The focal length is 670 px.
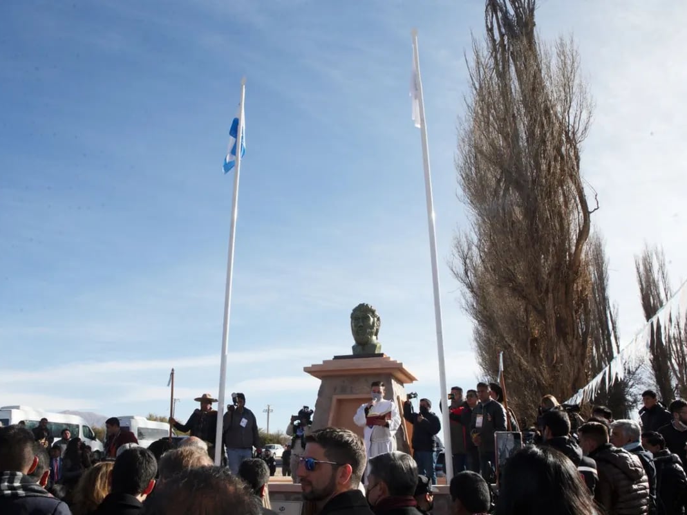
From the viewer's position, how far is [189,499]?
1.52m

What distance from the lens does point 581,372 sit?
20134mm

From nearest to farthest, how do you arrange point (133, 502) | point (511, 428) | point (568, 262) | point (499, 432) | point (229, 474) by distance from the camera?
point (229, 474)
point (133, 502)
point (499, 432)
point (511, 428)
point (568, 262)

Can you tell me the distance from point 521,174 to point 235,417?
502 inches

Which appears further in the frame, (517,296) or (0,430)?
(517,296)

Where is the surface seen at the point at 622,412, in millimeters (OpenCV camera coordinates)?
(10529, 5863, 25501)

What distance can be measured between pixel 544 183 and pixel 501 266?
274 cm

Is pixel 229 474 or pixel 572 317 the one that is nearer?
pixel 229 474

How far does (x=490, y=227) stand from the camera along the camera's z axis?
20.5 meters

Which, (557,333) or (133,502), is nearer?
(133,502)

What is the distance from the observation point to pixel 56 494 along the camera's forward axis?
17.8 ft

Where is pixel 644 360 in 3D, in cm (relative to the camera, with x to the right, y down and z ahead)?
(398, 137, 896)

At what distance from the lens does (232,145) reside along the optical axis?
1307cm

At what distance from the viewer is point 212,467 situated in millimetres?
1667

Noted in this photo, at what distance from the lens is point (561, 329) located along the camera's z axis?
66.2 ft

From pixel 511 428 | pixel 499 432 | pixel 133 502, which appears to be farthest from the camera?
pixel 511 428

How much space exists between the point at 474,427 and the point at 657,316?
3.09 meters

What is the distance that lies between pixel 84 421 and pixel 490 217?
1721 centimetres

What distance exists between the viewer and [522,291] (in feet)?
66.2

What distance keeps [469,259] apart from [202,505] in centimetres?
2365

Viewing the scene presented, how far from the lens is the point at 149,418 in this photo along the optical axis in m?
50.8

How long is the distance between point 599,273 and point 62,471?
846 inches

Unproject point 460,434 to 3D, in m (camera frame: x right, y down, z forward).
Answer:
(1.86, 2.82, 10.71)
